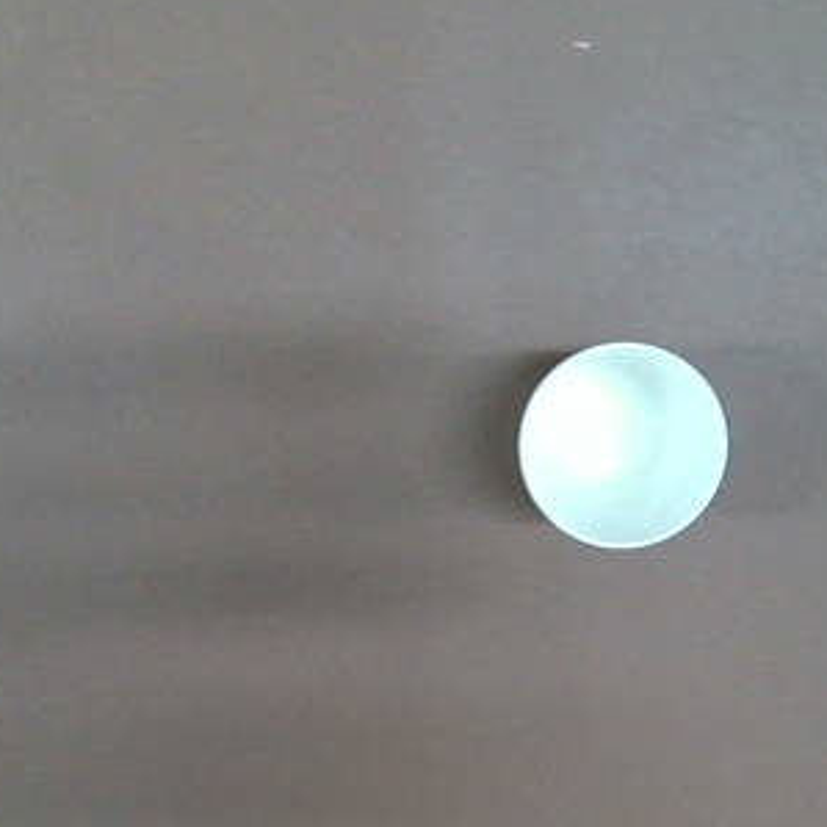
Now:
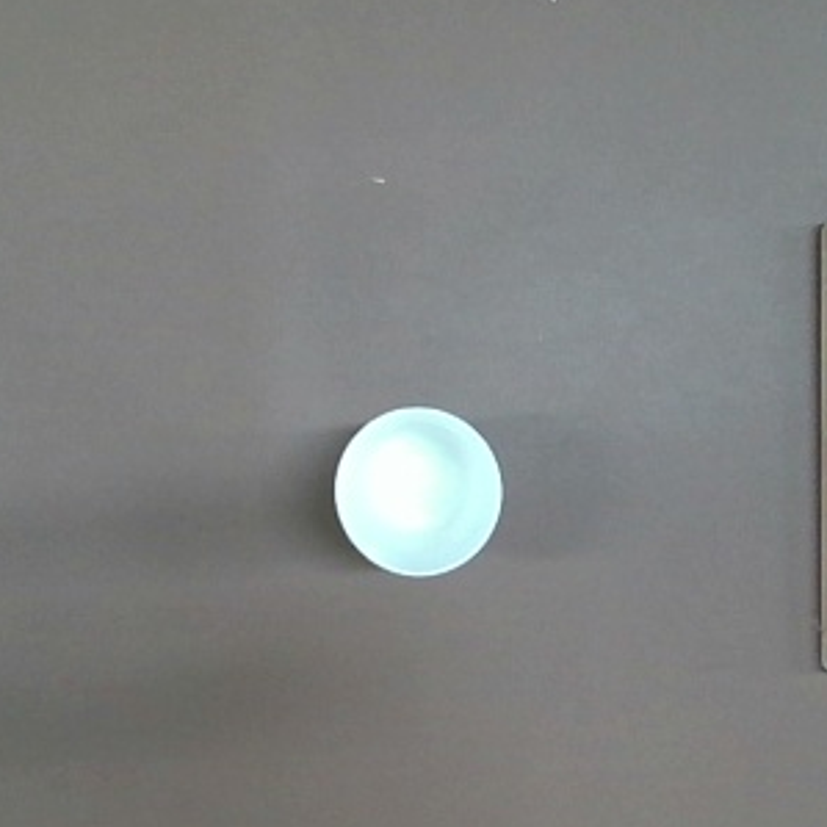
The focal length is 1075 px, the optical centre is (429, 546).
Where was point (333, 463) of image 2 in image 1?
[513, 401]
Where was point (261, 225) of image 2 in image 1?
[433, 100]
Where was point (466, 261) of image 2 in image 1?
[684, 149]
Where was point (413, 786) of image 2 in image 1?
[578, 769]
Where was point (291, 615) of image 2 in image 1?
[449, 570]
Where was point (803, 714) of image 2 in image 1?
out of view
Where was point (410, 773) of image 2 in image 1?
[576, 753]
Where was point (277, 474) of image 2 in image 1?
[440, 406]
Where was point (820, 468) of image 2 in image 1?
out of view
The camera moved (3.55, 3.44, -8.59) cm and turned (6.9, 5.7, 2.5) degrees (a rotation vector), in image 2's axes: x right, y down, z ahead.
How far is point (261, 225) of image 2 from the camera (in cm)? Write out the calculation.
Same point in image 1: (433, 100)
Lens distortion: small
With the camera's turn undone = (433, 100) rotated by (-6.9, -5.7, -2.5) degrees = (312, 246)
Shift in x = 312 − 261 = 51 px
Pixels from centre = 312 − 429 = -117 px
Depth = (focal length × move right − pixels from centre × move ahead) / shift = (1075 × 3.55 − (-117) × (-8.59)) / 51 = (3816.25 − 1005.03) / 51 = 2811.22 / 51 = 55.1 cm
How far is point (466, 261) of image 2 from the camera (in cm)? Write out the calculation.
Same point in image 1: (684, 149)
Lens distortion: small
With the camera's turn undone = (684, 149) rotated by (-6.9, -5.7, -2.5) degrees = (552, 288)
Shift in x = 552 − 466 = 86 px
Pixels from centre = 552 − 429 = 123 px
Depth = (focal length × move right − pixels from centre × move ahead) / shift = (1075 × 3.55 − 123 × (-8.59)) / 86 = (3816.25 − (-1056.57)) / 86 = 4872.82 / 86 = 56.7 cm
